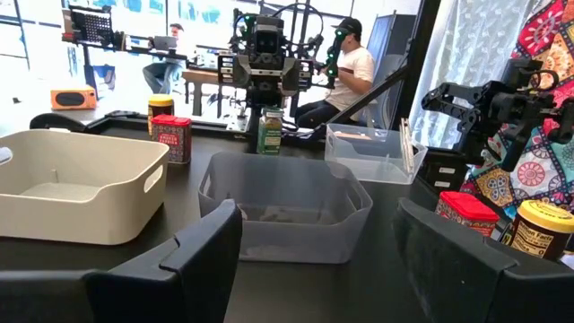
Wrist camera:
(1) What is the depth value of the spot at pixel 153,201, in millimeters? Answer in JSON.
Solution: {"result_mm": 438}
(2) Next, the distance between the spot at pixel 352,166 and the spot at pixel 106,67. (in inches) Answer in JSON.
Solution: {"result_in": 135.3}
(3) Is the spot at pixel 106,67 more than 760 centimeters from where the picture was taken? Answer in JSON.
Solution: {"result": false}
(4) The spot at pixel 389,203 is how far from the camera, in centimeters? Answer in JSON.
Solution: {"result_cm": 59.6}
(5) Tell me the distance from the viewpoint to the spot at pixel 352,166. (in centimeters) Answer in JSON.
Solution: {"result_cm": 67.3}
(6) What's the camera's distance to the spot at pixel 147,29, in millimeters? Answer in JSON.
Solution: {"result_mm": 3157}
